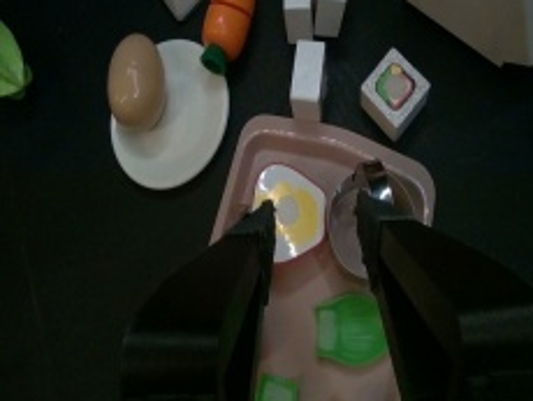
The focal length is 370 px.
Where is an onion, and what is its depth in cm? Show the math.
Location: (140, 82)
Edges: (107, 82), (163, 82)
Size in the image = 163 - 107 = 56 px
Physical size ~ 3.6 cm
Distance = focal length * physical size / size in the image = 370 * 3.6 / 56 = 23.8 cm
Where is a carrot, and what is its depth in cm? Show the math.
Location: (228, 12)
Edges: (209, 2), (251, 16)
Size in the image = sqrt((251 - 209)**2 + (16 - 2)**2) = 44 px
Physical size ~ 3.1 cm
Distance = focal length * physical size / size in the image = 370 * 3.1 / 44 = 26.1 cm
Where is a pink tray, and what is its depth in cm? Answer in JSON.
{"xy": [251, 188], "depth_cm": 26.2}
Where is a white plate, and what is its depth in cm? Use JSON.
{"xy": [174, 151], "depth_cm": 26.9}
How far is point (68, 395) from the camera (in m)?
0.243
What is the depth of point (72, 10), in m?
0.319
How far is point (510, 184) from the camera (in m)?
0.245
